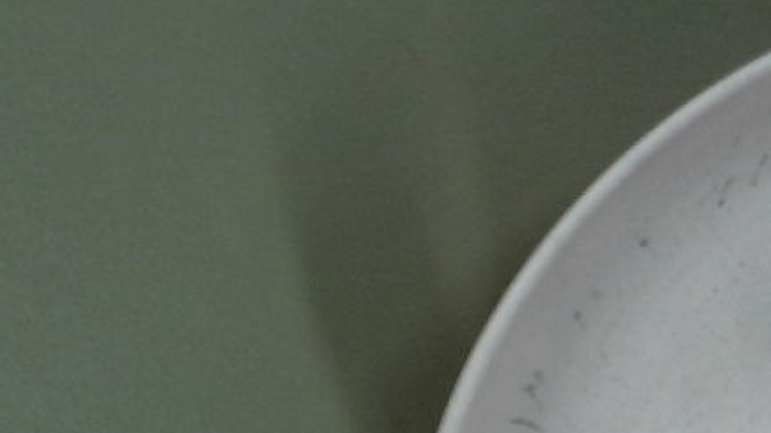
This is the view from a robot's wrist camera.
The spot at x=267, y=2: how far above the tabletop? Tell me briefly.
Relative to the tabletop, the height of the spot at x=267, y=2 is 0.0 cm.
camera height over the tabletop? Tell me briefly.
The lens's height over the tabletop is 15.2 cm.
